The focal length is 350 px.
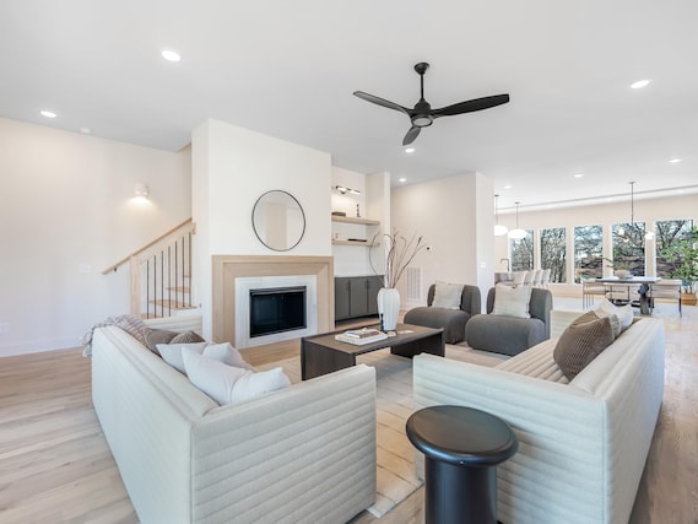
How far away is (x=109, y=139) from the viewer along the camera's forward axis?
4871 millimetres

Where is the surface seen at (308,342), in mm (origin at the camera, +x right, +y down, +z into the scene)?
(-361, 731, 3160)

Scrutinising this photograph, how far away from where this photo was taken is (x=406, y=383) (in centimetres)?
319

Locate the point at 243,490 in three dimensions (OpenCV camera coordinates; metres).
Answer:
(-0.35, 0.75, 1.16)

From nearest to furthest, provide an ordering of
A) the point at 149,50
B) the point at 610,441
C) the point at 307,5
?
the point at 610,441 → the point at 307,5 → the point at 149,50

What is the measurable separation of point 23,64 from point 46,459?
3.15 meters

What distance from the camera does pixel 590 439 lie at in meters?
1.18

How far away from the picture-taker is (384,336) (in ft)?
10.4

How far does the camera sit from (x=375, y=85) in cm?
331

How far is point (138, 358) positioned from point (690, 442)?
3247 millimetres

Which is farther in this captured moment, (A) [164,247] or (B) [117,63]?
(A) [164,247]

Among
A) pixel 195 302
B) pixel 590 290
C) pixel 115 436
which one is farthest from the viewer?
pixel 590 290

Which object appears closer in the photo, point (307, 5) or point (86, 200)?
point (307, 5)

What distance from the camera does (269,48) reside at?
2.77 meters

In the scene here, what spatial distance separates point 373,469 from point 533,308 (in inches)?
139

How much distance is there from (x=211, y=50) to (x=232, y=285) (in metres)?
2.56

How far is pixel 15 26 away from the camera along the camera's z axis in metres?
2.55

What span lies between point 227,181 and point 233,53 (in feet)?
5.73

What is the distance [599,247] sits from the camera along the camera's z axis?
9972 mm

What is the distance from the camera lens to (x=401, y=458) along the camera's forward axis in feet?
6.54

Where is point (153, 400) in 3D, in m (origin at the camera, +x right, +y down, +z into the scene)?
(-0.73, 0.52, 1.34)

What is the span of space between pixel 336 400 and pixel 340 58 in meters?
2.69
